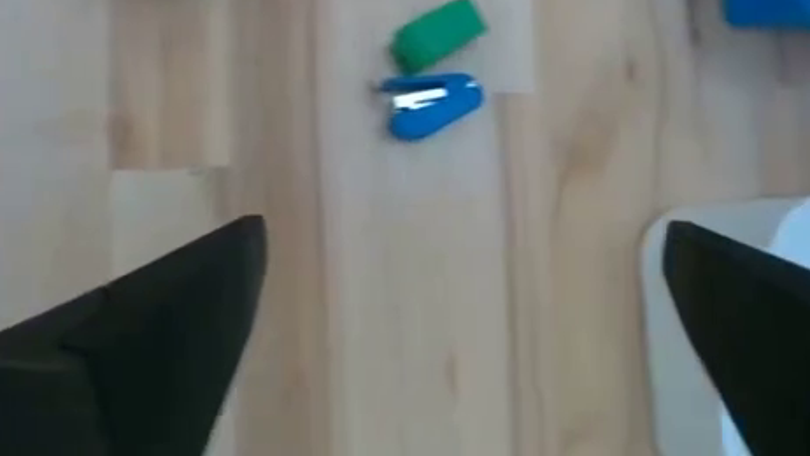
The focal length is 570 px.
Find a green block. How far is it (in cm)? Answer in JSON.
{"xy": [439, 34], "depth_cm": 22.5}
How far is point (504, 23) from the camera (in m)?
0.250
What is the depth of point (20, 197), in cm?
20.8
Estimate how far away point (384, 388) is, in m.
0.228
